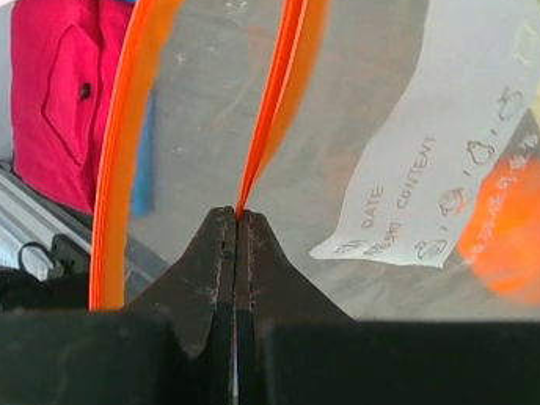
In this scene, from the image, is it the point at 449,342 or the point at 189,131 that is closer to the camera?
the point at 449,342

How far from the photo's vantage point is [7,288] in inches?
21.86

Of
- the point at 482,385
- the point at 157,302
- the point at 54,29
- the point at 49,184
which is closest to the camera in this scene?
the point at 482,385

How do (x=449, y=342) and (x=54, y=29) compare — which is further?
(x=54, y=29)

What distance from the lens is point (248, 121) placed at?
499mm

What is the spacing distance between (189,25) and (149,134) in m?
0.113

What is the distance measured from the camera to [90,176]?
598 millimetres

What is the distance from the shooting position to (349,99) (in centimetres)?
42.6

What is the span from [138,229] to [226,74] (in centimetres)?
19.5

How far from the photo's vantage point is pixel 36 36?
2.044 ft

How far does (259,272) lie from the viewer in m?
0.102

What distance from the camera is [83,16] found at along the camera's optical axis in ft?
1.820

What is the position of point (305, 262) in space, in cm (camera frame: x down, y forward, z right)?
(4.5, 47.3, 2.6)

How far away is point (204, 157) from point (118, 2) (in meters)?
0.168

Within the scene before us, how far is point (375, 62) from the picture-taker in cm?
40.5

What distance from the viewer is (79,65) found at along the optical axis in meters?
0.592

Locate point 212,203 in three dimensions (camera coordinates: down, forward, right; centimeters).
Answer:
(0.0, 53.7, -5.0)

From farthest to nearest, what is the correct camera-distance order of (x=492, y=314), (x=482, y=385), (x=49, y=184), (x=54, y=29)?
(x=49, y=184)
(x=54, y=29)
(x=492, y=314)
(x=482, y=385)

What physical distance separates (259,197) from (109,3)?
0.769 feet

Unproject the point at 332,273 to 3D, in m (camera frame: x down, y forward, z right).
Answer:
(0.051, 0.454, 0.045)

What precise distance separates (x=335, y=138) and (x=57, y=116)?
0.329 metres

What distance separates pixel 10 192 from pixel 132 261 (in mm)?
264

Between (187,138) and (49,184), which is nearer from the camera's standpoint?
(187,138)
